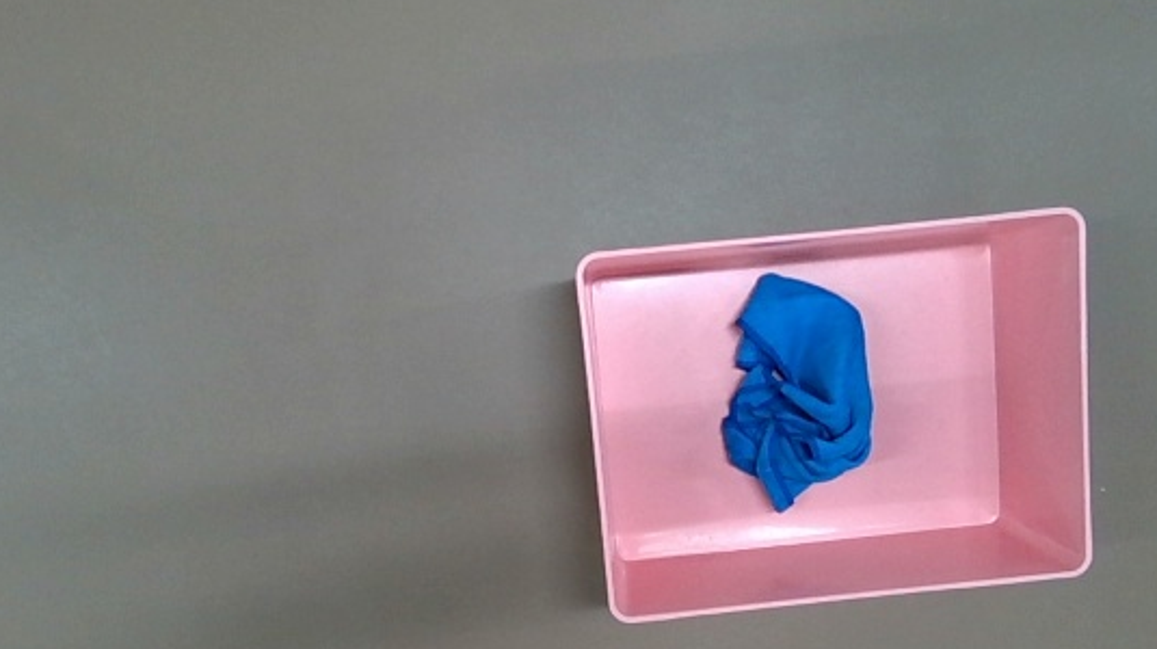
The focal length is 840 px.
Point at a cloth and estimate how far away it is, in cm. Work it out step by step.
Pixel: (801, 390)
Opposite edges: (787, 508), (816, 287)
Size in pixels = √((816 − 787)² + (508 − 287)²) = 223 px
Actual size ≈ 16.2 cm
Distance from the camera = focal length × actual size ÷ size in pixels = 840 × 16.2 ÷ 223 = 61.0 cm
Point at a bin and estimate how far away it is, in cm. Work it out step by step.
Pixel: (835, 578)
Opposite edges: (592, 439), (1087, 393)
Size in pixels = √((1087 − 592)² + (439 − 393)²) = 497 px
Actual size ≈ 33.3 cm
Distance from the camera = focal length × actual size ÷ size in pixels = 840 × 33.3 ÷ 497 = 56.3 cm
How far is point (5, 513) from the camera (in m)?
0.64
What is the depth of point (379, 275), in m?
0.62
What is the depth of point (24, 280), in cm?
61.7
